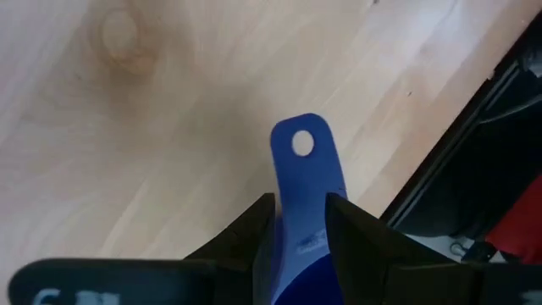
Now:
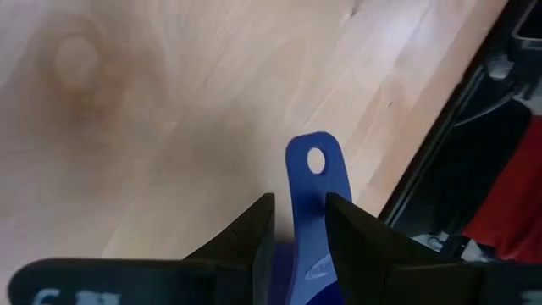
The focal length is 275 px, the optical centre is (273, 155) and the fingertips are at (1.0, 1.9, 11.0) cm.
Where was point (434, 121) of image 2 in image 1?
[457, 116]
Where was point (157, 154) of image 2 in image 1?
[179, 124]
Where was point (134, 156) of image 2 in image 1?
[159, 123]
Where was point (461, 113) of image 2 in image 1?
[488, 109]
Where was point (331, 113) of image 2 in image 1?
[347, 96]
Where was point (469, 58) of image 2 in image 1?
[503, 51]
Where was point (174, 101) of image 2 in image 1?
[198, 76]
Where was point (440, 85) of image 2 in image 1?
[468, 79]
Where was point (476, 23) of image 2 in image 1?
[513, 17]
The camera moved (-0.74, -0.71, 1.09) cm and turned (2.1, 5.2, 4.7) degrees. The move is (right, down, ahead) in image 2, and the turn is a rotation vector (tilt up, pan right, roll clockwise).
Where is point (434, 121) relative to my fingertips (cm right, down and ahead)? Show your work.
In image 1: (457, 116)
Lens distortion: small, but the parallax is too slight for a reliable depth
Depth by eye ≈ 25.4 cm
Right of the camera = (x − centre x) × depth ÷ focal length = (434 − 273) × 25.4 ÷ 275 = 14.9 cm
Down from the camera = (y − centre y) × depth ÷ focal length = (121 − 155) × 25.4 ÷ 275 = -3.1 cm
From the fingertips = (right, down, depth) − fingertips = (14.9, -3.1, 25.4) − (1.0, 1.9, 11.0) = (13.9, -5.0, 14.4) cm
Is that point where the fingertips would close? no
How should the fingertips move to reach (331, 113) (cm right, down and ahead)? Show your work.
In image 1: (347, 96)
Lens distortion: small
Corrected for the turn = (347, 96) rotated by (-2.1, -5.2, -4.7) degrees = (316, 103)
Disparity in x = 316 − 331 = -15 px
Pixels from centre = 316 − 273 = 43 px
Depth = (focal length × move right − pixels from centre × move ahead) ÷ disparity = (275 × (-0.74) − 43 × 1.09) ÷ (-15) = (-203.5 − 46.87) ÷ (-15) = -250.37 ÷ (-15) = 16.7 cm
Right of the camera = (x − centre x) × depth ÷ focal length = (331 − 273) × 16.7 ÷ 275 = 3.5 cm
Down from the camera = (y − centre y) × depth ÷ focal length = (113 − 155) × 16.7 ÷ 275 = -2.6 cm
From the fingertips = (right, down, depth) − fingertips = (3.5, -2.6, 16.7) − (1.0, 1.9, 11.0) = (2.5, -4.5, 5.7) cm
Is that point where the fingertips would close? no
